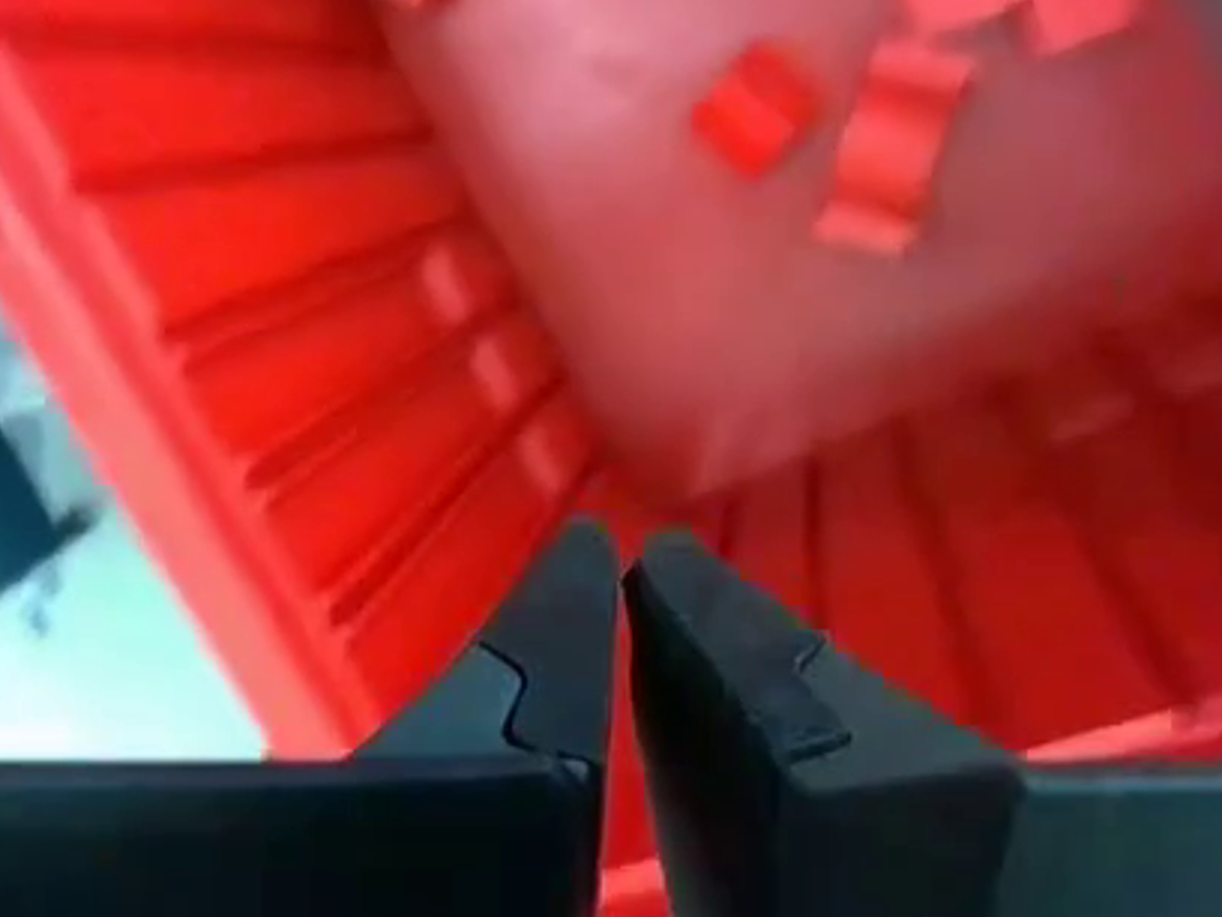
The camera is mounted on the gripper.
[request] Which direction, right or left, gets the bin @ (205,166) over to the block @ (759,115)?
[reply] Right.
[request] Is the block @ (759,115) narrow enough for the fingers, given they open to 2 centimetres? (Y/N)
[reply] N.
